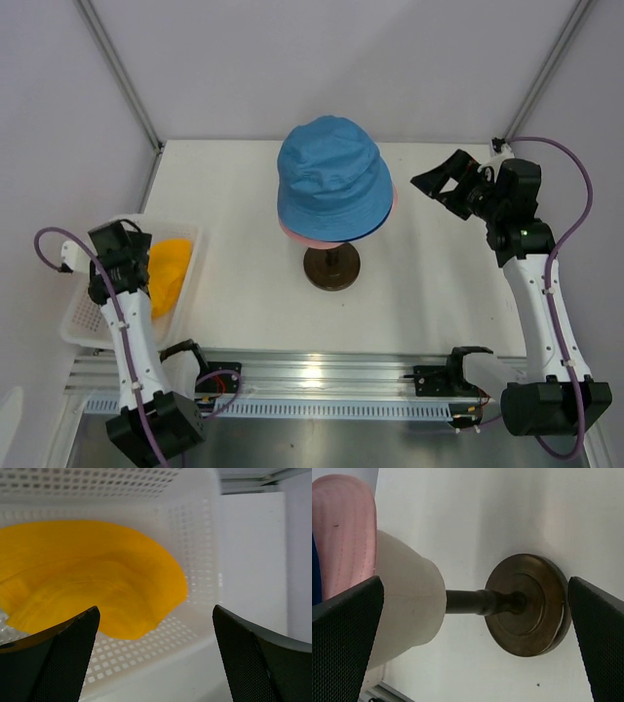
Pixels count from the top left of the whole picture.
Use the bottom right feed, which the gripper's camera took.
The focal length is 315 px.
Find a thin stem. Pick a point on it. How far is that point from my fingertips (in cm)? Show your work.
Where the fingertips would meet: pixel (476, 578), depth ≈ 14.9 cm
Thin stem: pixel (476, 602), depth ≈ 42.8 cm
Forward = object depth − fingertip depth = 42.8 − 14.9 = 27.9 cm
Right of the fingertips ≈ -0.3 cm
Down from the fingertips ≈ 6.4 cm
Total distance = √(forward² + right² + down²) = √(27.9² + (-0.3)² + 6.4²) = 28.6 cm
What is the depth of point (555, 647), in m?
0.45
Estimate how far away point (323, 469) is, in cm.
87.1
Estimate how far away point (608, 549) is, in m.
0.41
